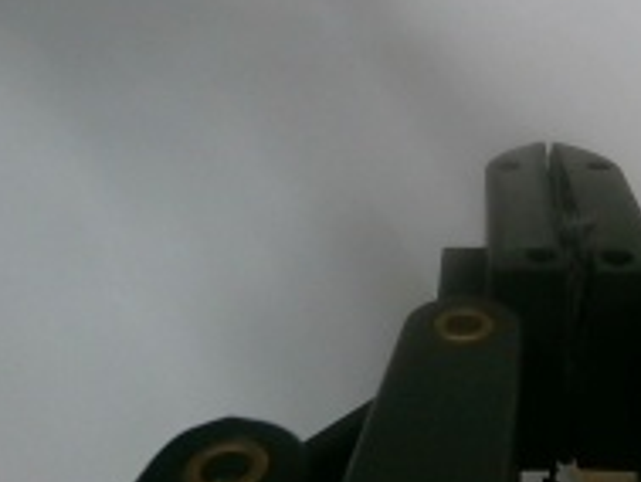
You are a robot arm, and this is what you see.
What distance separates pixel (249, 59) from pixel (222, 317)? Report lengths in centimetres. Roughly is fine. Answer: I'd say 5 cm.
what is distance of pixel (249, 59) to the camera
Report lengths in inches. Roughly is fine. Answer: I'd estimate 6 in.
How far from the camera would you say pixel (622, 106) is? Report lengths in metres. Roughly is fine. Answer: The depth is 0.15 m.
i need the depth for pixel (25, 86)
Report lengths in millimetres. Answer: It's 160 mm away.
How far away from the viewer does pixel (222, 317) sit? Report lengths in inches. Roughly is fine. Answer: The depth is 6 in.
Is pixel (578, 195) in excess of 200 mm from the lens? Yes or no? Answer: no
